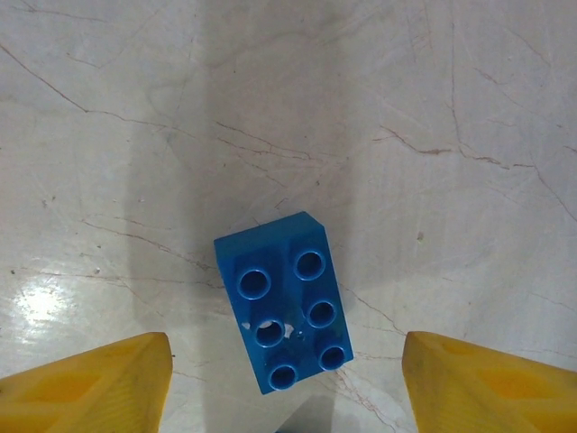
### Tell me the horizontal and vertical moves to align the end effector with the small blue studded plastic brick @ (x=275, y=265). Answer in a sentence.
To line the gripper up with the small blue studded plastic brick, it should move 0.3 centimetres to the left and 1.7 centimetres up.

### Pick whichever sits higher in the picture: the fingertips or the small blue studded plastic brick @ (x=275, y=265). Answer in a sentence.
In the picture, the small blue studded plastic brick @ (x=275, y=265) appears higher than the fingertips.

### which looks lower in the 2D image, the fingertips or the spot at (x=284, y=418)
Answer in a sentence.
The spot at (x=284, y=418) is lower in the 2D image.

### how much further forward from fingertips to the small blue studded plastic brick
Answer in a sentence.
The axial distance from the jaws to the small blue studded plastic brick is 1.5 centimetres.

